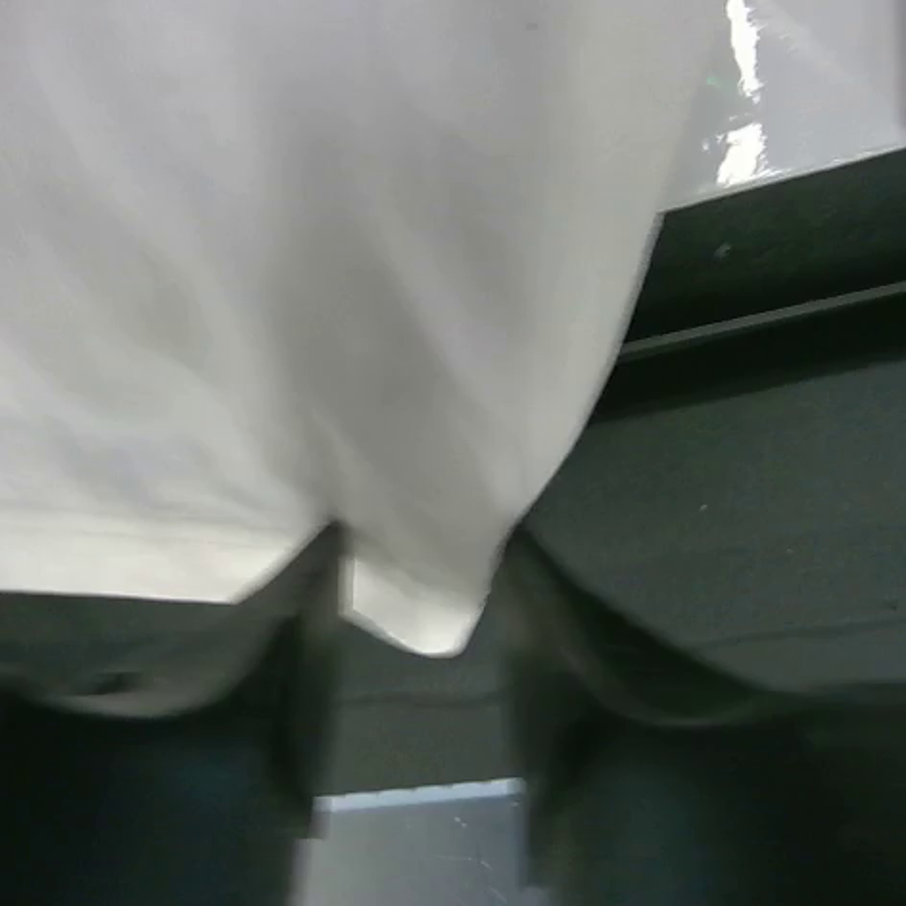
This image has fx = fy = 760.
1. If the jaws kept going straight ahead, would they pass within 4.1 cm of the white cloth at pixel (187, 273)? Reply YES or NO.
NO
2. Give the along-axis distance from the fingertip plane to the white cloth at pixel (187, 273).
around 1.5 cm
